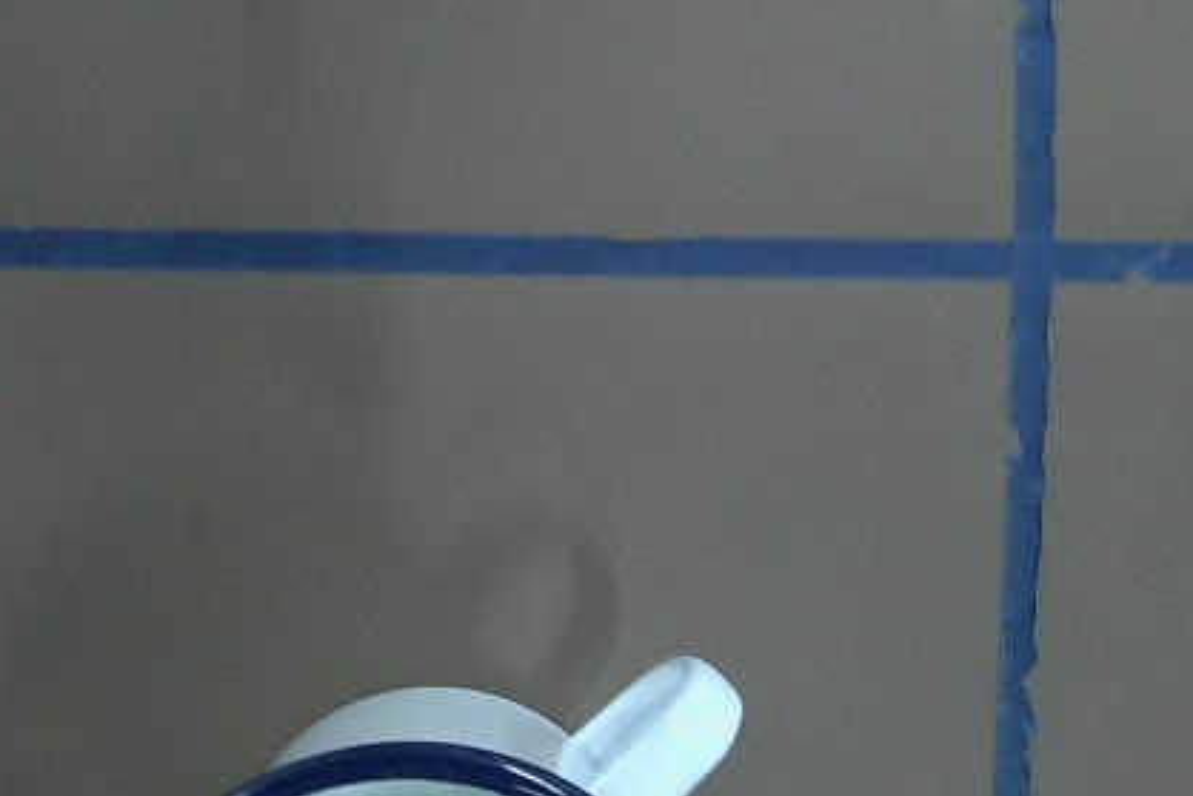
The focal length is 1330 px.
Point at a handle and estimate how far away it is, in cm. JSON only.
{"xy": [660, 737], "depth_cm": 25.8}
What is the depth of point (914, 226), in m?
0.313
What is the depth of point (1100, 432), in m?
0.316
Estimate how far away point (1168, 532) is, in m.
0.317
